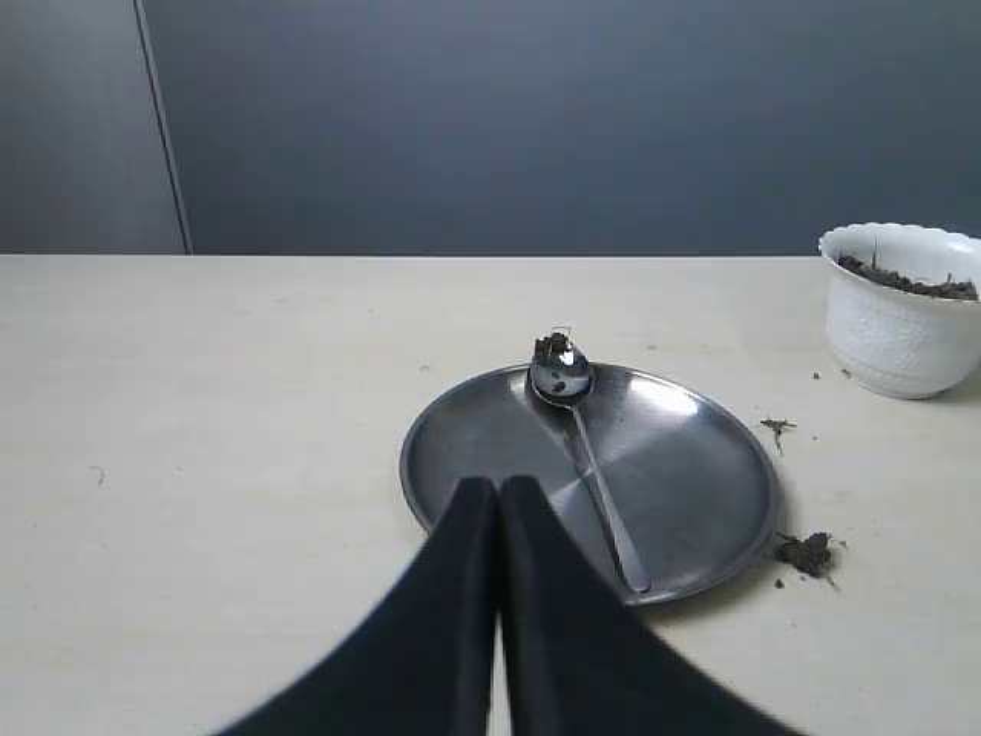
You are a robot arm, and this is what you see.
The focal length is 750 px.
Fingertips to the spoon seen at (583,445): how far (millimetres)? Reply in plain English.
From the end effector fingertips to the spoon seen at (583,445) it is 328 mm.
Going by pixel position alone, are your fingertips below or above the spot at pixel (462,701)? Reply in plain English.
The fingertips appear above the spot at pixel (462,701) in the camera image.
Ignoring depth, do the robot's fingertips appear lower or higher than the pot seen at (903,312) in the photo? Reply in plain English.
In the photo, the robot's fingertips appear lower than the pot seen at (903,312).
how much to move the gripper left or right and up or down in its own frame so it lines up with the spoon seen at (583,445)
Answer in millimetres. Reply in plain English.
In the gripper's frame, pointing the fingers straight at the spoon seen at (583,445) calls for a shift of 54 mm to the right and 144 mm down.
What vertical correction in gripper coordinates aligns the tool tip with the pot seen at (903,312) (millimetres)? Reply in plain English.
In the gripper's frame, the vertical correction needed to align with the pot seen at (903,312) is 75 mm down.
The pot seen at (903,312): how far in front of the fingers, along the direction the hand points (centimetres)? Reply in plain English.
The remaining forward travel before the fingers are even with the pot seen at (903,312) is 32.8 cm.
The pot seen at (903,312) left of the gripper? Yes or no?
no
